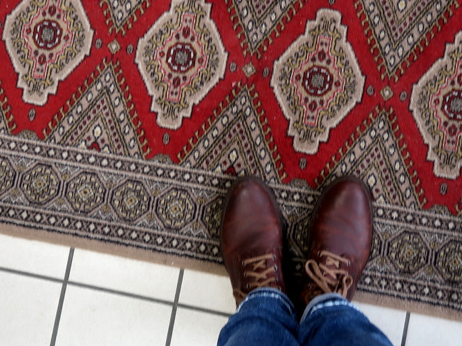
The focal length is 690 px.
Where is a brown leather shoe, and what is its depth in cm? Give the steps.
Location: (252, 238)
Edge pixels: (249, 177), (254, 289)
Apparent size = √((254 − 249)² + (289 − 177)²) = 112 px
Real size ≈ 20.0 cm
Distance from the camera = focal length × real size / apparent size = 690 × 20.0 / 112 = 123.2 cm
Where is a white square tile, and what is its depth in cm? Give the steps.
Location: (124, 274)
Edge pixels: (70, 264), (177, 285)
Apparent size = √((177 − 70)² + (285 − 264)²) = 109 px
Real size ≈ 19.8 cm
Distance from the camera = focal length × real size / apparent size = 690 × 19.8 / 109 = 125.3 cm
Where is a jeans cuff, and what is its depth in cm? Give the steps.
Location: (269, 295)
Edge pixels: (243, 298), (291, 302)
Apparent size = √((291 − 243)² + (302 − 298)²) = 48 px
Real size ≈ 8.2 cm
Distance from the camera = focal length × real size / apparent size = 690 × 8.2 / 48 = 117.9 cm
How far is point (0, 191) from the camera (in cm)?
127.6
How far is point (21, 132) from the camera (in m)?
1.28
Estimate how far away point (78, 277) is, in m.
1.27
